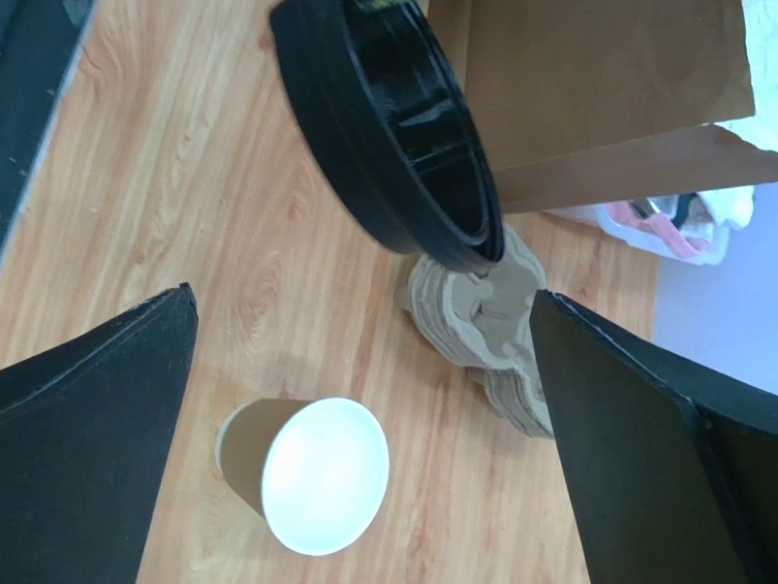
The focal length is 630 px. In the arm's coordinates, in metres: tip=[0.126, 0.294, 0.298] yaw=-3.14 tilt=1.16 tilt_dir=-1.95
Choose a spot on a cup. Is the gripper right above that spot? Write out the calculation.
Cup: pixel (314, 475)
Going straight down, the gripper lands at: (54, 311)
Error right in the picture: about 0.123 m
Error up in the picture: about -0.094 m
Picture right, in the arm's axes = (cos(yaw), sin(yaw)) = (cos(-3.14), sin(-3.14)) = (-1.000, -0.002)
Picture up, in the arm's axes = (-sin(yaw), cos(yaw)) = (0.002, -1.000)
Move = error right * picture right + error up * picture up = 0.123 * (-1.000, -0.002) + (-0.094) * (0.002, -1.000) = (-0.123, 0.094) m
Target = tip + move = (0.126, 0.294) + (-0.123, 0.094) = (0.003, 0.388) m
Length of the move = sqrt((-0.123)^2 + 0.094^2) = 0.155 m
Lined up (within 0.02 m)? 0.155 >= 0.02, so no
